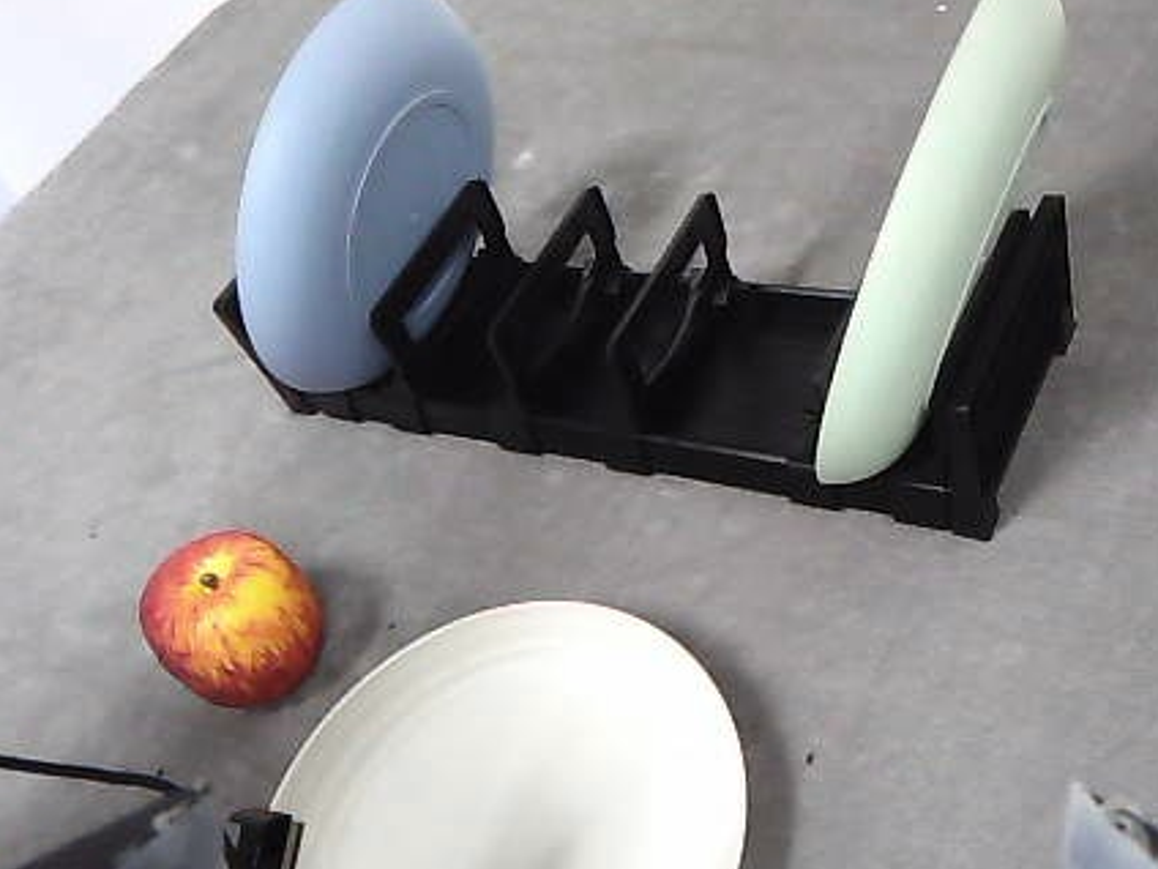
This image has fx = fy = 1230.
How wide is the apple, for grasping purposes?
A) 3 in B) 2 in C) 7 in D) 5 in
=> A
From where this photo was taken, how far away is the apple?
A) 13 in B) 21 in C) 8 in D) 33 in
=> B
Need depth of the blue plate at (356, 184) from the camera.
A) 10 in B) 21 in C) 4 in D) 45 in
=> B
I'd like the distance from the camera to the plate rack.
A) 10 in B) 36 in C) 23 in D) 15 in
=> C
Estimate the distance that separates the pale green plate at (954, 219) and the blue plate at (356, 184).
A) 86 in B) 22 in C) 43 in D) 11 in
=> D
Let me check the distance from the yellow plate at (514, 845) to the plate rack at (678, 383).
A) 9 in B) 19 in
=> A
